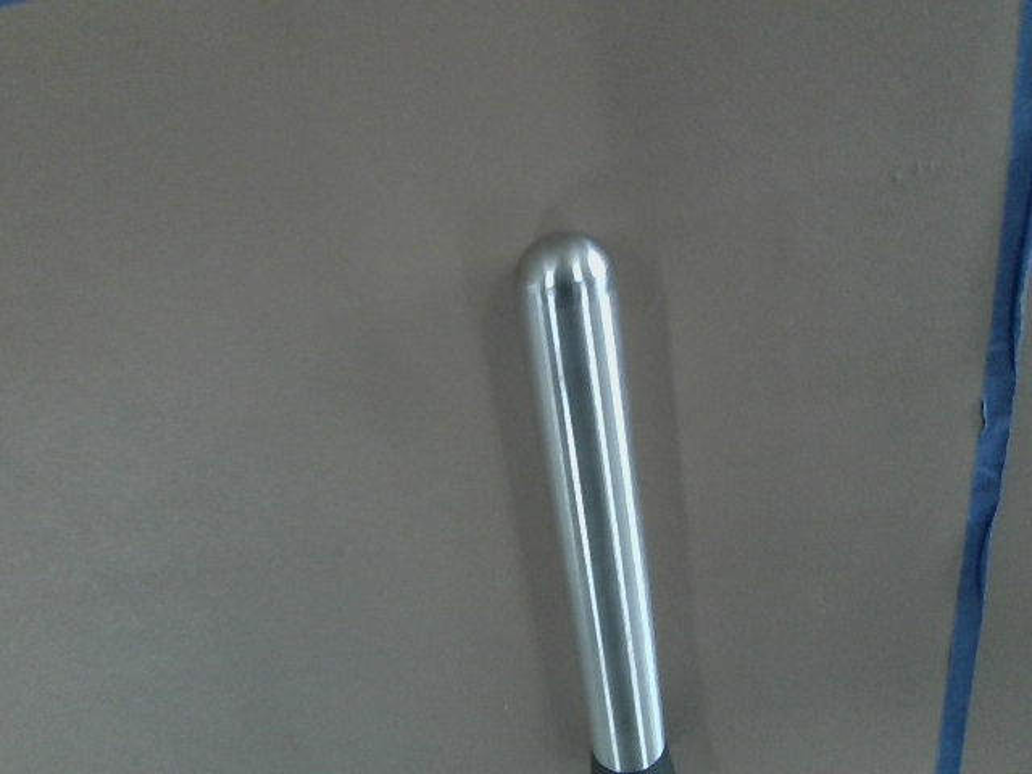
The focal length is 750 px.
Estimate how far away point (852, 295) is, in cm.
19.6
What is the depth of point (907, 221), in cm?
18.8
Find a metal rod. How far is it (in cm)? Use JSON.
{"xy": [568, 289], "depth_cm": 18.2}
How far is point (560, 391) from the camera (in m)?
0.19
